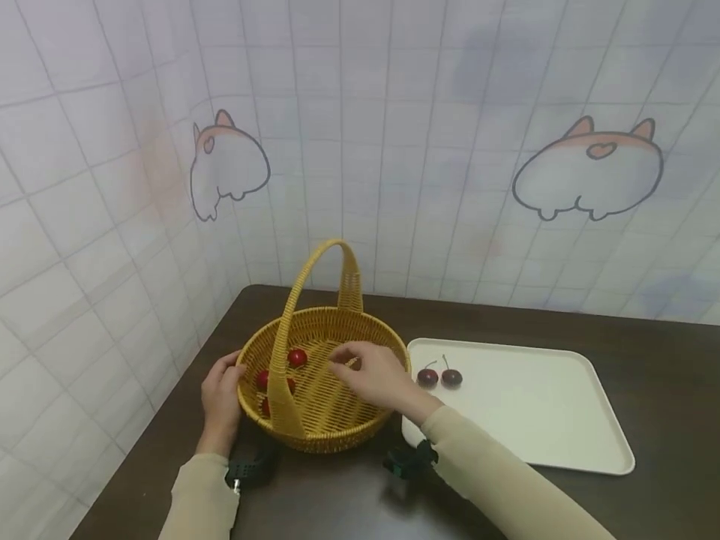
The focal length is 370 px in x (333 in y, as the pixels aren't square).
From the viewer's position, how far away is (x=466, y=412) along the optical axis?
22.14 inches

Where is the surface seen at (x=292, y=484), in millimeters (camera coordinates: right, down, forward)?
(-91, 320, 502)

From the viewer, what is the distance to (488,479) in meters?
0.370

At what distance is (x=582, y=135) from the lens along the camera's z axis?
0.536m

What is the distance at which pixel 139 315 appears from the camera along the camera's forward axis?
0.469 metres

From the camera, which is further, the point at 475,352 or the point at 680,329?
the point at 680,329

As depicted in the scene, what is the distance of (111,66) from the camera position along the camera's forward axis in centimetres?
34.7

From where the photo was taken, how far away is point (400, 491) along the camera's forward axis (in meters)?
0.475

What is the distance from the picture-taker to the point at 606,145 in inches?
20.96

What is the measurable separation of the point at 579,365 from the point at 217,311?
0.648m

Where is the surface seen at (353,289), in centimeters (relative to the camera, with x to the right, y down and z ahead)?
(-1.1, 3.5, 60.9)

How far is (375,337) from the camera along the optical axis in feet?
2.060

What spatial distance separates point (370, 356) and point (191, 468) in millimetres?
255

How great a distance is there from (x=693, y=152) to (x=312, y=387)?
0.677 m

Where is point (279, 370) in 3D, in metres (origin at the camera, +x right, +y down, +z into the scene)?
(-0.082, 0.113, 0.379)

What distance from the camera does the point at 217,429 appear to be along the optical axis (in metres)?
0.477

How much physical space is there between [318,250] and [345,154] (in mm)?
273

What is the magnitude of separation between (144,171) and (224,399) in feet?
1.080

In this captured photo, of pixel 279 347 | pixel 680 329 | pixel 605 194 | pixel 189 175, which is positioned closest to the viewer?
pixel 279 347

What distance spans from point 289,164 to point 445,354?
459 mm

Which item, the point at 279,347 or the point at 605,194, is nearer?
the point at 279,347

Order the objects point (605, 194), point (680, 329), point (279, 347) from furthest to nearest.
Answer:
point (680, 329) > point (605, 194) > point (279, 347)
